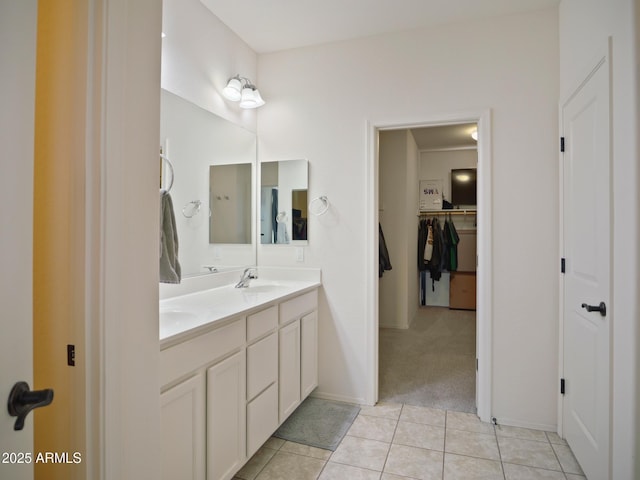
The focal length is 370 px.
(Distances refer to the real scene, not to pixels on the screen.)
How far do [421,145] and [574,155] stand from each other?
428 centimetres

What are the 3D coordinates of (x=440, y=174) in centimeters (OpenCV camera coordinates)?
(211, -115, 652)

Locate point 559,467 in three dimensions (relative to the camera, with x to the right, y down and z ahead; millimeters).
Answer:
(1300, 1235, 2016)

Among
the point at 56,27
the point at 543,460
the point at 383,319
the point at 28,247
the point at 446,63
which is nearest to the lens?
the point at 28,247

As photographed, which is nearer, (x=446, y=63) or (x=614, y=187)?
(x=614, y=187)

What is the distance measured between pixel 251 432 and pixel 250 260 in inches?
54.6

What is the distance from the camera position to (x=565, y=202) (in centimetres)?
225

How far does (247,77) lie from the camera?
2951mm

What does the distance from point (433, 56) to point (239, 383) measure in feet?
8.15

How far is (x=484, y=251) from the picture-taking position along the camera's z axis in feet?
8.26

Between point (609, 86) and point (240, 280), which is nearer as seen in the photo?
point (609, 86)

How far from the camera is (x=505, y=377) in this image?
250cm

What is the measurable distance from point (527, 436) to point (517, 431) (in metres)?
0.07

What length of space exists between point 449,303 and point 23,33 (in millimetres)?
6373

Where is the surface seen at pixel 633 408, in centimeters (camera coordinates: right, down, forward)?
(114, 61, 135)

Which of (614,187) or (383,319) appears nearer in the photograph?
(614,187)

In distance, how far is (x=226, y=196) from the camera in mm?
2703

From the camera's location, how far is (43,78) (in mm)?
926

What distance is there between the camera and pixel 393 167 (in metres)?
5.14

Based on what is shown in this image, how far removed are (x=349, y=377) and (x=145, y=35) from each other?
8.28 ft

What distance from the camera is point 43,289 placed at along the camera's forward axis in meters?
0.92

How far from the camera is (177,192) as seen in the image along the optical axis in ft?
7.23

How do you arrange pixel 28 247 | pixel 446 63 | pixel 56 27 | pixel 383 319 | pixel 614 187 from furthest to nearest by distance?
1. pixel 383 319
2. pixel 446 63
3. pixel 614 187
4. pixel 56 27
5. pixel 28 247
